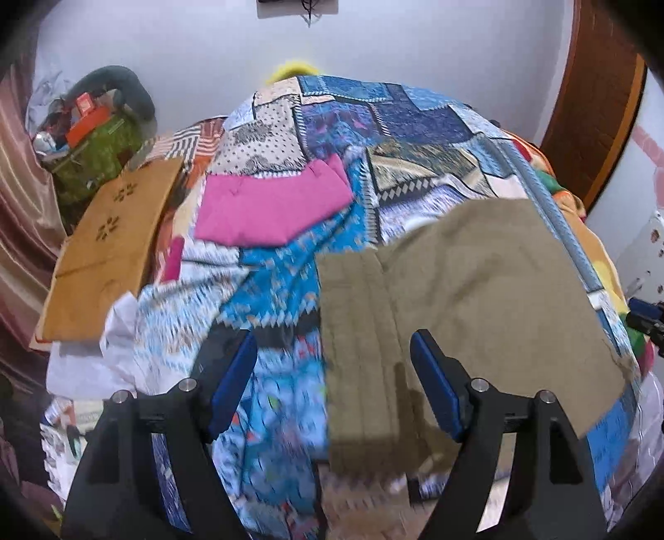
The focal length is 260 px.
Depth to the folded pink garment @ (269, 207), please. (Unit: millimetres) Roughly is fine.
379 mm.

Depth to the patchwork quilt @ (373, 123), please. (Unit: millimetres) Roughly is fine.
530 mm.

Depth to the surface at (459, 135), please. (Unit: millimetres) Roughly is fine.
484 mm.

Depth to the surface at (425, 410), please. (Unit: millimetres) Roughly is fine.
130 mm.

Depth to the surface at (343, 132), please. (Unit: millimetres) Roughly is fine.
504 mm.

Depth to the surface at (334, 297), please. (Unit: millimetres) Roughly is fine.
184 mm.

